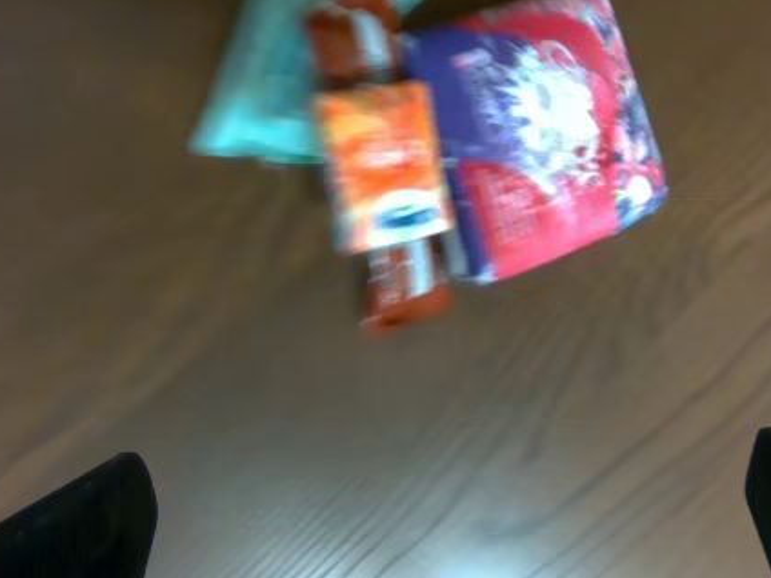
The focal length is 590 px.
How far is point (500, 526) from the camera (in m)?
0.35
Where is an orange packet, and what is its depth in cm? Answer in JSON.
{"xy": [386, 173], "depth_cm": 28.0}
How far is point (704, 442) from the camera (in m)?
0.39
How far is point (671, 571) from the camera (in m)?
0.38
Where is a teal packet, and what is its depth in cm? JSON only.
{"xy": [255, 124], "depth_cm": 30.5}
